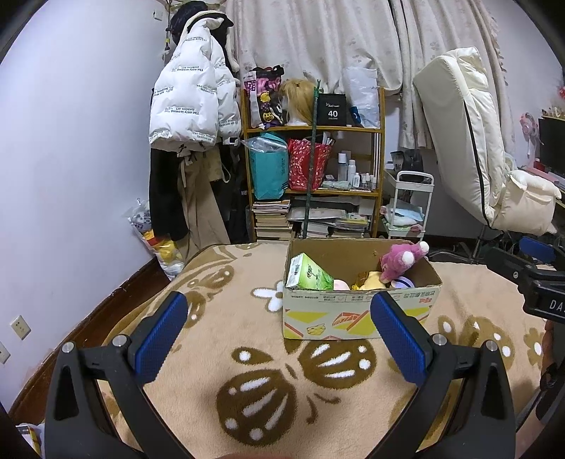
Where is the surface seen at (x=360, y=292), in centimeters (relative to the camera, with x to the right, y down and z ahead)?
(10.4, 7.9, 25.7)

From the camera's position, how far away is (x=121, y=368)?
0.046 metres

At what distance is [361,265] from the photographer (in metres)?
0.399

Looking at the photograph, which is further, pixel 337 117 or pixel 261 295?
pixel 337 117

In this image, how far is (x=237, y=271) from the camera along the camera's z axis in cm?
49.8

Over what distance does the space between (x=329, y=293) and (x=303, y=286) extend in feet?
0.113

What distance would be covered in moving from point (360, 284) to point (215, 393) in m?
0.298

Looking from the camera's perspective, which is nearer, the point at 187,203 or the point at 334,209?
the point at 187,203

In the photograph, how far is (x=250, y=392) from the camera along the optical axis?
9.18 inches

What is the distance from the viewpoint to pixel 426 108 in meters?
0.823

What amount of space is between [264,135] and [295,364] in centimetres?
98.1

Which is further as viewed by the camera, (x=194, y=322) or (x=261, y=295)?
(x=261, y=295)

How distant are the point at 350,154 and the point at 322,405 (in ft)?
3.794

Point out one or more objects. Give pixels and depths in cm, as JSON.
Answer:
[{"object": "yellow plush", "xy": [371, 281], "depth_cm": 35.9}, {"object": "cardboard box", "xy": [357, 311], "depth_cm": 27.4}, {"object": "wooden shelf", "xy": [347, 129], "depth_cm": 90.9}, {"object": "green tissue pack", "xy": [309, 274], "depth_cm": 28.1}, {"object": "beige flowered blanket", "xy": [219, 318], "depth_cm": 36.5}, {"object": "pink plush toy", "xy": [403, 260], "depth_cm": 28.5}]

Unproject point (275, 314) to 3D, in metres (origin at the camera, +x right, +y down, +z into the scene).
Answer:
(-0.006, 0.150, 0.368)

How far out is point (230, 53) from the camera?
2.932 ft

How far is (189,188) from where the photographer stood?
100.4 cm

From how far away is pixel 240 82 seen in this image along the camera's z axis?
0.937 metres
